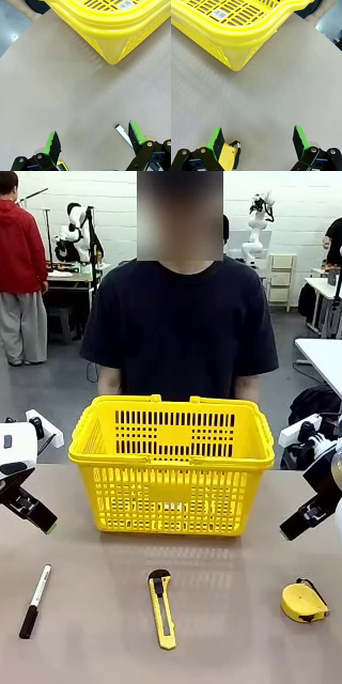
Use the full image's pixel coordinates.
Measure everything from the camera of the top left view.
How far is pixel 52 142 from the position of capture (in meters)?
0.108

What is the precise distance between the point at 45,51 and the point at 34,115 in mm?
147

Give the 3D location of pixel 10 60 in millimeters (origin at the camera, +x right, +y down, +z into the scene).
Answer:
(-201, -69, 300)

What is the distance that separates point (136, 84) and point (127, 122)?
72 mm

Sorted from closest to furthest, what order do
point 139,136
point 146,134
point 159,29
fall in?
point 139,136 < point 146,134 < point 159,29

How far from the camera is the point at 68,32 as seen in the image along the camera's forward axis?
10.90 inches

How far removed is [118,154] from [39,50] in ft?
0.929

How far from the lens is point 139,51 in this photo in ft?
0.792

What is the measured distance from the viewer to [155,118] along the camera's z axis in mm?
217

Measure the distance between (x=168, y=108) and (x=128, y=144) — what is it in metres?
0.106

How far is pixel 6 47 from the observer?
151.1 cm

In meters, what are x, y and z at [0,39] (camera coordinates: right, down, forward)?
(-1.279, -0.704, 1.573)

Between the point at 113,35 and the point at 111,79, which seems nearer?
the point at 113,35

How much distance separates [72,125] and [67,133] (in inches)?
0.75

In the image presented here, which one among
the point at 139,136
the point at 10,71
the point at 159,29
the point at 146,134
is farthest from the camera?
the point at 10,71

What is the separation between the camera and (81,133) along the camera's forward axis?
0.784ft

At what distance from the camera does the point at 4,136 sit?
27.2 centimetres

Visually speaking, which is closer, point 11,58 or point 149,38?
point 149,38

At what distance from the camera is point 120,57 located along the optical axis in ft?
0.710

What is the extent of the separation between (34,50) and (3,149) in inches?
11.01

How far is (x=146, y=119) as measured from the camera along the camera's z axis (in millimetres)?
220

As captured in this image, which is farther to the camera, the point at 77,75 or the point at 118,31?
the point at 77,75

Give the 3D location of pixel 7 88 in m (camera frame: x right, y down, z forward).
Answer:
(-0.200, 0.008, 0.289)
